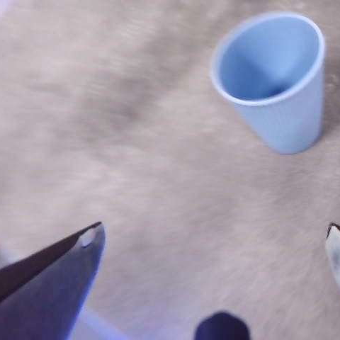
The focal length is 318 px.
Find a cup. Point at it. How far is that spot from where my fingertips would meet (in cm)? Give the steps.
Where the fingertips would meet: pixel (217, 230), depth ≈ 13.4 cm
Cup: pixel (272, 78), depth ≈ 29.8 cm
Forward = object depth - fingertip depth = 29.8 - 13.4 = 16.4 cm
Right of the fingertips ≈ 5.1 cm
Down from the fingertips ≈ -11.0 cm
Total distance = √(forward² + right² + down²) = √(16.4² + 5.1² + (-11.0)²) = 20.4 cm
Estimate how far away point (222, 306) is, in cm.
27.4
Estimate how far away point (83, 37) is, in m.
0.544
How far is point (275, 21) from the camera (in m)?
0.245
